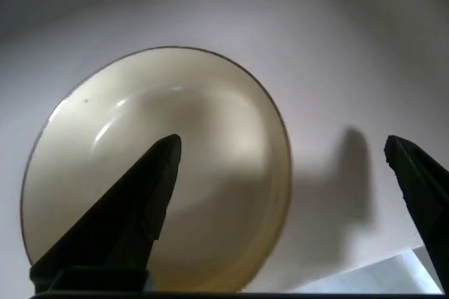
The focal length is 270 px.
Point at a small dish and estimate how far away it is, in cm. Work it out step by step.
Position in the image: (211, 166)
Endpoints: (37, 140), (291, 192)
Size in the image = sqrt((291 - 37)^2 + (192 - 140)^2) = 259 px
Actual size ≈ 14.5 cm
Distance = focal length * actual size / size in the image = 270 * 14.5 / 259 = 15.1 cm
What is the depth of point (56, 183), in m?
0.156
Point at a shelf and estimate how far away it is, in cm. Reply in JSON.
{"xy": [391, 75], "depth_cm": 15.5}
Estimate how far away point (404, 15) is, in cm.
16.4
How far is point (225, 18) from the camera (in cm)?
18.4
